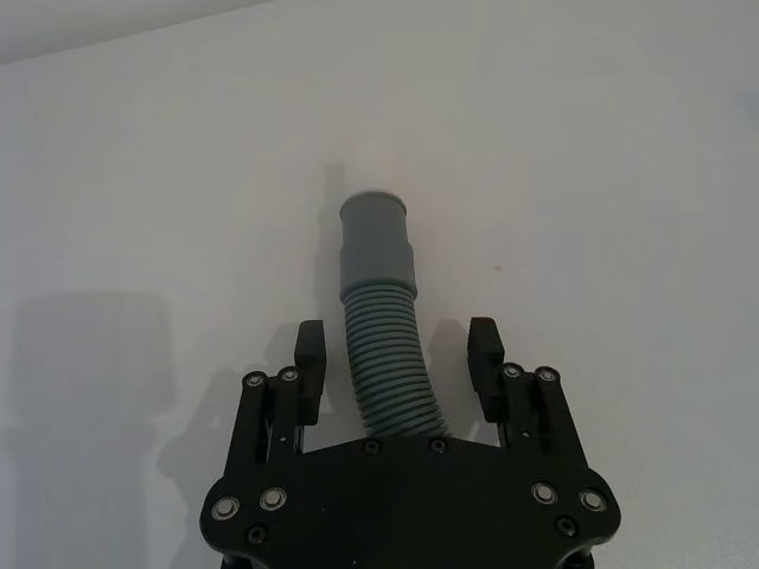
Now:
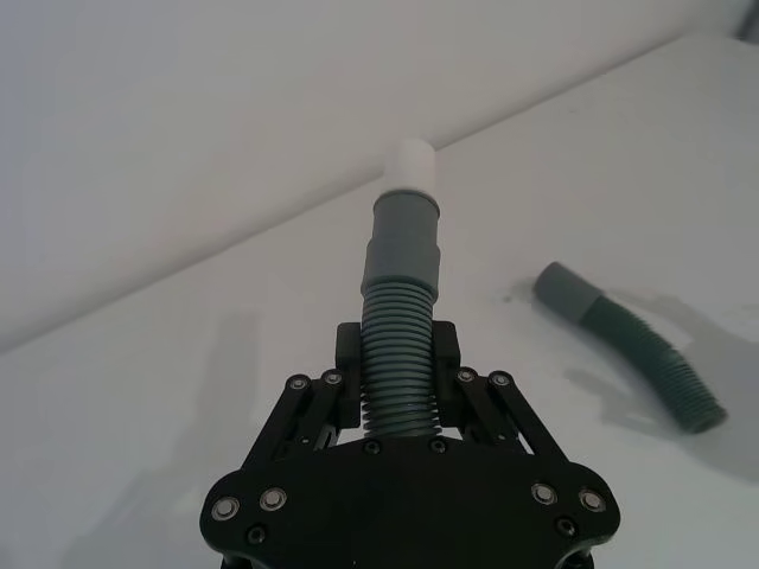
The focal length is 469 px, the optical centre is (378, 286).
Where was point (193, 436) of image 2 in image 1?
[313, 178]
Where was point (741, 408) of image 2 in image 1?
out of view
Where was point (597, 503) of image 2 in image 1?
on the gripper
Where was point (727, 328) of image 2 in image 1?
out of view
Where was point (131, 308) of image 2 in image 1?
[262, 19]
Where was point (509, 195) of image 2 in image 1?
out of view
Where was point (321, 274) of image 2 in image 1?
[517, 23]
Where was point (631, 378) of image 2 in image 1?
out of view
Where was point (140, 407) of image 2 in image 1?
[255, 130]
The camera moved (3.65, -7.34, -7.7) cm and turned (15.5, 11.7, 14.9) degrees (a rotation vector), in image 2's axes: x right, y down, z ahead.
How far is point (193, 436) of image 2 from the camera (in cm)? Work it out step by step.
Match in image 1: (313, 178)
Lens distortion: small
Without the rotation = (313, 178) rotated by (-15.5, -11.7, -14.9) degrees = (204, 337)
Parallax in y = 337 − 436 = -99 px
Pixels from centre = 337 − 286 = 51 px
Depth = (focal length × move down − pixels from centre × move ahead) / parallax = (469 × (-7.34) − 51 × (-7.7)) / (-99) = (-3442.46 − (-392.7)) / (-99) = -3049.76 / (-99) = 30.8 cm
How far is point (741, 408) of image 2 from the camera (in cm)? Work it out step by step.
Match in image 1: out of view, so can't triangulate
Depth ≈ 29.4 cm
